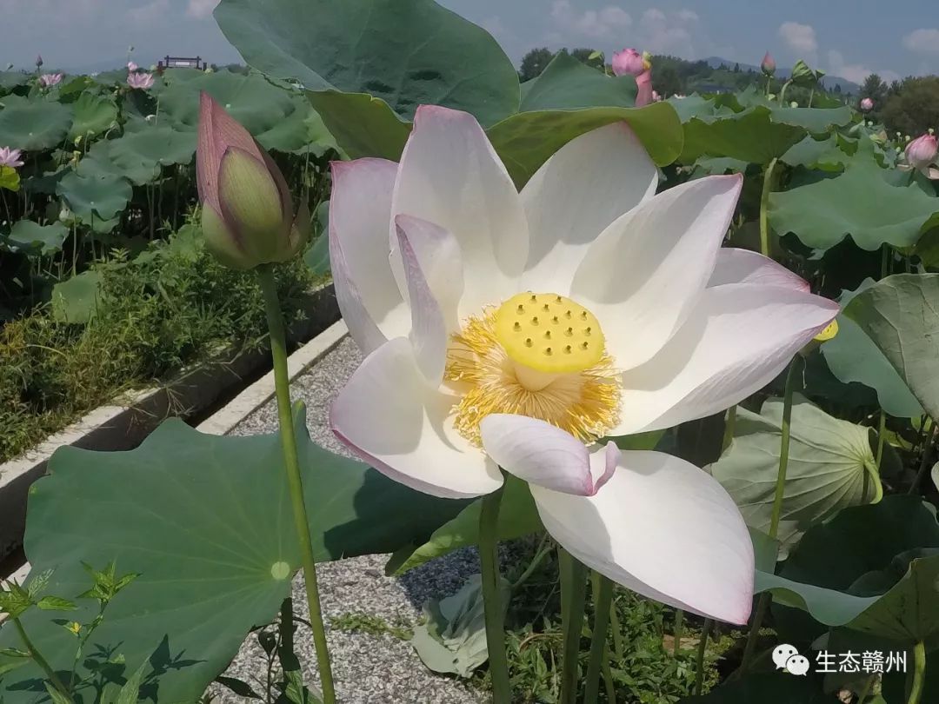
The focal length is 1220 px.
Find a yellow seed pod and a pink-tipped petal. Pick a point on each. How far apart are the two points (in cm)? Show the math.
Yellow seed pod: pixel (549, 333), depth ~ 42.7 cm
Pink-tipped petal: pixel (721, 355), depth ~ 41.8 cm
Offset across the image ~ 5.9 cm
Depth offset = 42.7 - 41.8 = 0.9 cm
Straight-line distance = sqrt(offset across the image**2 + depth offset**2) = sqrt(5.9**2 + 0.9**2) = 6.0 cm
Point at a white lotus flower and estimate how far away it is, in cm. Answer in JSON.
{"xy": [559, 343], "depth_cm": 42.5}
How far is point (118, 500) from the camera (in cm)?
54.2
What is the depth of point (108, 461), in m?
0.564
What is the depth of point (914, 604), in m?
0.479
